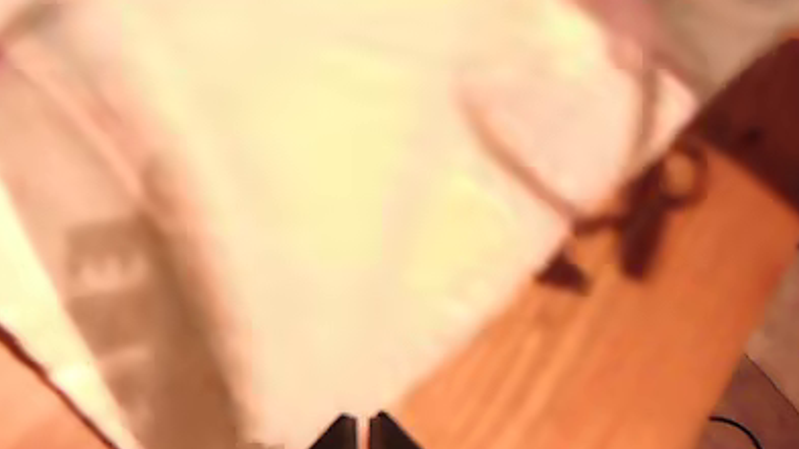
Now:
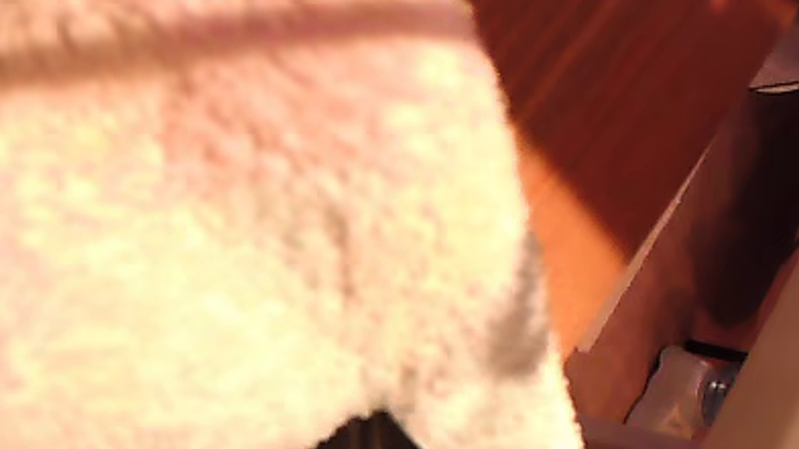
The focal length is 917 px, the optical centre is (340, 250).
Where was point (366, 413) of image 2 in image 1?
moved
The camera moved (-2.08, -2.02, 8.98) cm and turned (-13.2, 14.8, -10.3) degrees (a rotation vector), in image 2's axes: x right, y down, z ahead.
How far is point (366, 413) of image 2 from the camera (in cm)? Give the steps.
In image 1: it moved, so can't triangulate
Depth by eye ≈ 12.7 cm
